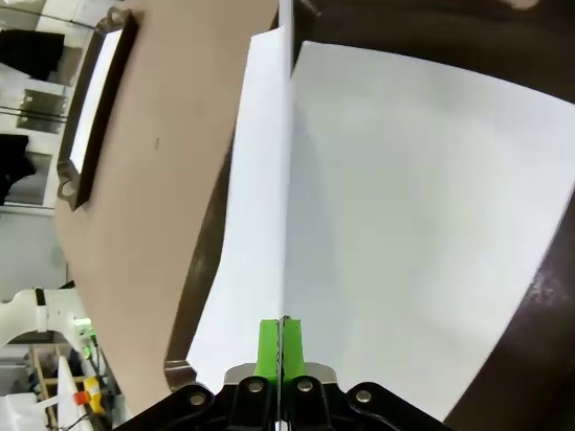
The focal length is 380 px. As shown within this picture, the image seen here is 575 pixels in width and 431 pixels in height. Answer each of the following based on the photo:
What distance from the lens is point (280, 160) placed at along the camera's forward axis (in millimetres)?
264

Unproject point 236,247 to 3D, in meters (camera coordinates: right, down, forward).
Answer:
(-0.041, 0.026, 0.301)

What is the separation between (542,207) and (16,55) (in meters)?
4.27

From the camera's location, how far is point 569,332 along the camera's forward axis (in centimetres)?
13.2

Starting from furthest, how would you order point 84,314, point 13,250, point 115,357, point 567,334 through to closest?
point 13,250, point 84,314, point 115,357, point 567,334

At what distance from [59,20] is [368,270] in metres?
4.60

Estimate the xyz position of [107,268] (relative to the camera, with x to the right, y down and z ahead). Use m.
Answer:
(-0.284, 0.082, 0.548)

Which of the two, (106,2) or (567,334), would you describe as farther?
(106,2)

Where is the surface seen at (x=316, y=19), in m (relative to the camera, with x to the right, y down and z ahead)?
(0.023, -0.152, 0.266)

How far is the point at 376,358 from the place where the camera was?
205 mm

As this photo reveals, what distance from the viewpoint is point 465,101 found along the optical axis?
18.2 cm

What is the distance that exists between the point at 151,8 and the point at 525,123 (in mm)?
615

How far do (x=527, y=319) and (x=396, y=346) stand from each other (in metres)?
0.07

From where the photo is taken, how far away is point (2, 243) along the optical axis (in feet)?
12.65

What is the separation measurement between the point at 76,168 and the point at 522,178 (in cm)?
81.3

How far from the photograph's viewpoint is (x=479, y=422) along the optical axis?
0.508 ft

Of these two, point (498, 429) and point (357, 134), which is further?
point (357, 134)

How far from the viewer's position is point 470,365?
16.5cm

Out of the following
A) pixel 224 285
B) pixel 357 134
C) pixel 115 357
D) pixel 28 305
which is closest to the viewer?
pixel 357 134

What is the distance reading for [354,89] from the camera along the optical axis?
0.776 feet

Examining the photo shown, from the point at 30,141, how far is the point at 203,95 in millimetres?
4536

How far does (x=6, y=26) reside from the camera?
9.639ft

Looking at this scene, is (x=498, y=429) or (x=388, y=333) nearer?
(x=498, y=429)
